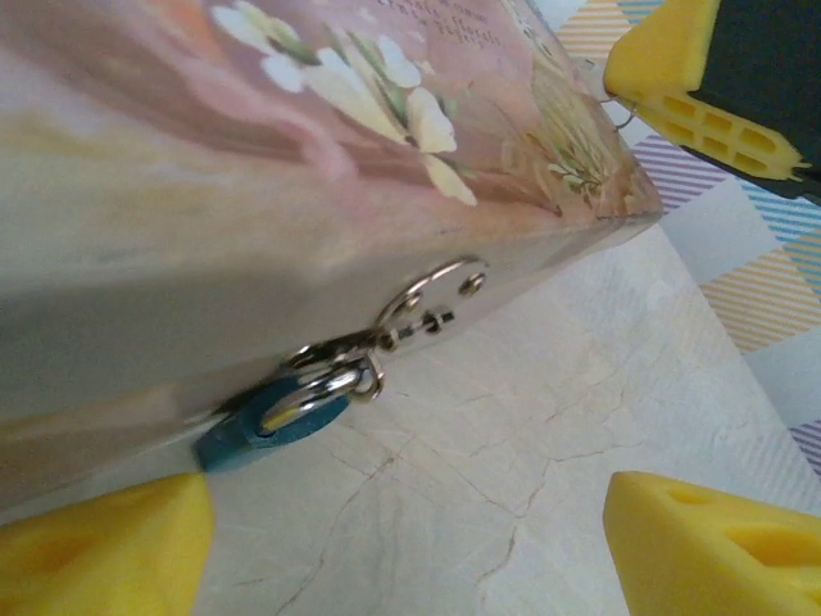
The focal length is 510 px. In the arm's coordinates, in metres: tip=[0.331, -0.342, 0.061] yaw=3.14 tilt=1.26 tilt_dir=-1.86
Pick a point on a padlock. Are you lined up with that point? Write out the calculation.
Padlock: pixel (275, 421)
Going straight down, the gripper lands at: (291, 547)
Offset right in the picture ≈ -0.024 m
Offset up in the picture ≈ 0.011 m
Picture right, in the arm's axes = (cos(yaw), sin(yaw)) = (cos(3.14), sin(3.14)) = (-1.000, 0.002)
Picture up, in the arm's axes = (-sin(yaw), cos(yaw)) = (-0.002, -1.000)
Move = offset right × picture right + offset up × picture up = -0.024 × (-1.000, 0.002) + 0.011 × (-0.002, -1.000) = (0.024, -0.011) m
New position = tip + move = (0.331, -0.342) + (0.024, -0.011) = (0.355, -0.353) m
Length of the move = √(0.024² + (-0.011)²) = 0.026 m
Lined up (within 0.02 m)? 0.026 ≥ 0.02, so no
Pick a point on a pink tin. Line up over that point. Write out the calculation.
Pink tin: pixel (255, 154)
Going straight down, the gripper lands at: (291, 547)
Offset right in the picture ≈ -0.051 m
Offset up in the picture ≈ 0.024 m
Picture right, in the arm's axes = (cos(yaw), sin(yaw)) = (cos(3.14), sin(3.14)) = (-1.000, 0.002)
Picture up, in the arm's axes = (-sin(yaw), cos(yaw)) = (-0.002, -1.000)
Move = offset right × picture right + offset up × picture up = -0.051 × (-1.000, 0.002) + 0.024 × (-0.002, -1.000) = (0.051, -0.024) m
New position = tip + move = (0.331, -0.342) + (0.051, -0.024) = (0.382, -0.366) m
Length of the move = √(0.051² + (-0.024)²) = 0.056 m
Lined up before the move (within 0.02 m)? 0.056 ≥ 0.02, so no
